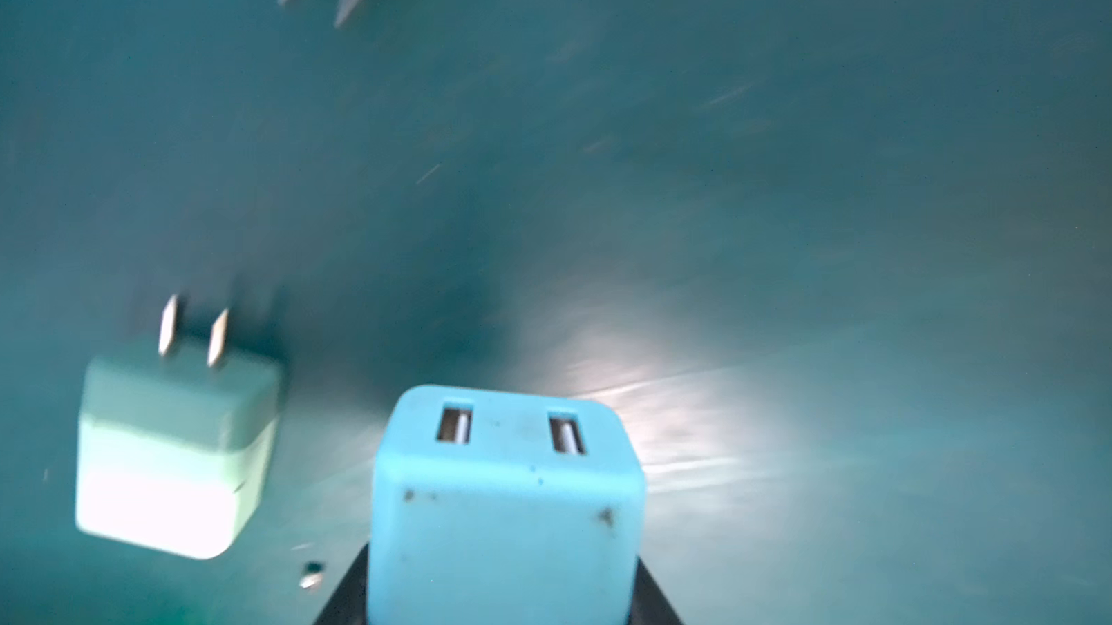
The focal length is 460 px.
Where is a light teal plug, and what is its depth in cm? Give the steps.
Location: (504, 521)
Opposite edges: (371, 521), (642, 534)
Span in the image = sqrt((642 - 371)**2 + (534 - 521)**2) = 271 px
Actual span ~ 4.4 cm
Distance from the camera = focal length * actual span / span in the image = 460 * 4.4 / 271 = 7.5 cm
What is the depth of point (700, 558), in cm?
15.7
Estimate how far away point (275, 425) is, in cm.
14.2
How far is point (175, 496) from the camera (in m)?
0.122
